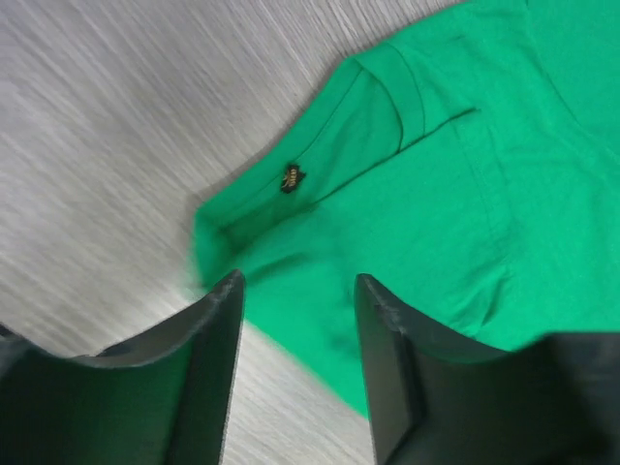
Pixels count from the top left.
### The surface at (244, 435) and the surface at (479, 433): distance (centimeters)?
27.9 centimeters

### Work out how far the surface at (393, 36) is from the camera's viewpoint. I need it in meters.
0.227 meters

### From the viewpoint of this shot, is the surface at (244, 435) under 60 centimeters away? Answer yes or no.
yes

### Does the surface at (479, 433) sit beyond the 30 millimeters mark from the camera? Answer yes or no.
yes

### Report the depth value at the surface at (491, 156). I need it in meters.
0.272 meters

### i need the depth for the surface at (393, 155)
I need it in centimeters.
25.2 centimeters

